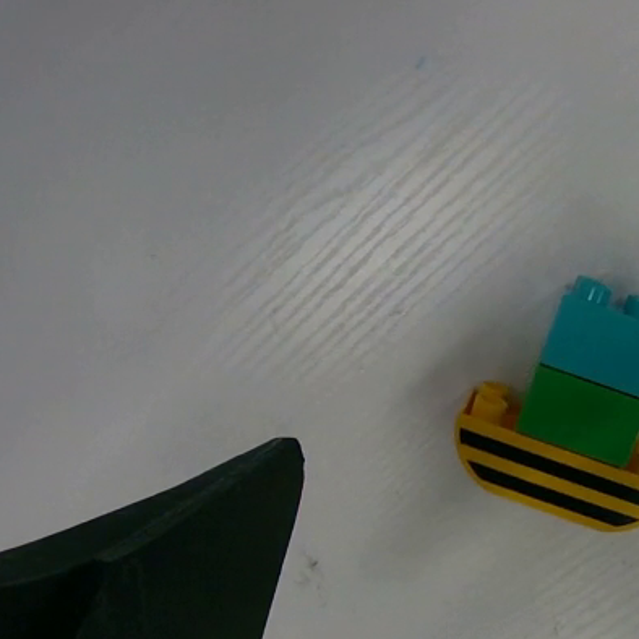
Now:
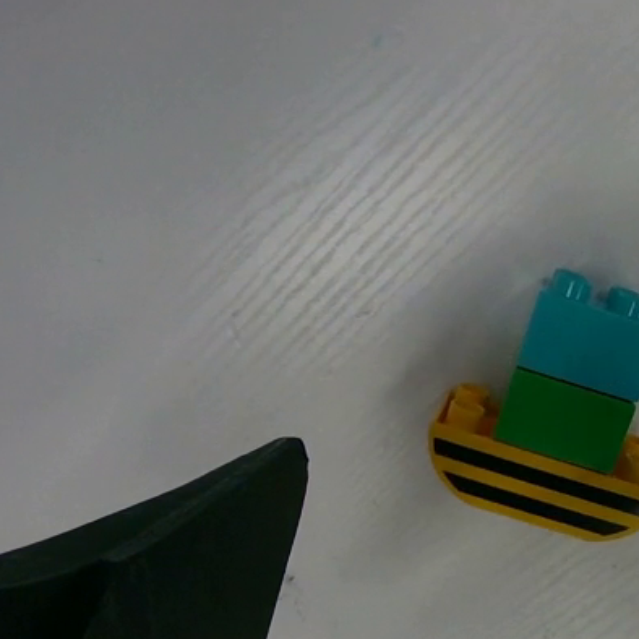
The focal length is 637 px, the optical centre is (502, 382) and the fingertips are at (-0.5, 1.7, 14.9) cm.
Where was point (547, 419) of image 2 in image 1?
[566, 414]
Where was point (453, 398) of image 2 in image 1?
[477, 393]
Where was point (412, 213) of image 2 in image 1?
[445, 221]
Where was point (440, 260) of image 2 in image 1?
[469, 265]
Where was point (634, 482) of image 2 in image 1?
out of view
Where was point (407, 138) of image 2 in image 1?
[444, 152]
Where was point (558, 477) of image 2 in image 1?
[575, 469]
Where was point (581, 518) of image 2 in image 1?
[596, 509]
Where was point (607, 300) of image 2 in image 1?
[625, 306]
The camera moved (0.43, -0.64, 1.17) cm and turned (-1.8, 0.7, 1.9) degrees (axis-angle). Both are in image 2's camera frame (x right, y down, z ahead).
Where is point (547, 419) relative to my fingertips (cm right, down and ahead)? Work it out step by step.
Match in image 1: (566, 414)
Lens distortion: small
Without the rotation = (566, 414) rotated by (1.8, -0.7, -1.9) degrees = (559, 392)
Parallax in y = 392 - 419 = -27 px
Pixels from centre = 392 - 382 = 10 px
Depth = (focal length * move down - pixels from centre * move ahead) / parallax = (637 * (-0.64) - 10 * 1.17) / (-27) = (-407.68 - 11.7) / (-27) = -419.38 / (-27) = 15.5 cm
Right of the camera = (x - centre x) * depth / focal length = (547 - 502) * 15.5 / 637 = 1.1 cm
Down from the camera = (y - centre y) * depth / focal length = (419 - 382) * 15.5 / 637 = 0.9 cm
Offset = (right, down, depth) - fingertips = (1.1, 0.9, 15.5) - (-0.5, 1.7, 14.9) = (1.6, -0.8, 0.6) cm
Between the fingers? maybe
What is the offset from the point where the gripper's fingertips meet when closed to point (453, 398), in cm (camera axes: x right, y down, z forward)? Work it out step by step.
Match in image 1: (477, 393)
Lens distortion: small
Without the rotation = (477, 393) rotated by (1.8, -0.7, -1.9) degrees = (469, 374)
Parallax in y = 374 - 398 = -24 px
Pixels from centre = 374 - 382 = -8 px
Depth = (focal length * move down - pixels from centre * move ahead) / parallax = (637 * (-0.64) - (-8) * 1.17) / (-24) = (-407.68 - (-9.36)) / (-24) = -398.32 / (-24) = 16.6 cm
Right of the camera = (x - centre x) * depth / focal length = (453 - 502) * 16.6 / 637 = -1.3 cm
Down from the camera = (y - centre y) * depth / focal length = (398 - 382) * 16.6 / 637 = 0.4 cm
Offset = (right, down, depth) - fingertips = (-1.3, 0.4, 16.6) - (-0.5, 1.7, 14.9) = (-0.8, -1.3, 1.7) cm
Between the fingers? no
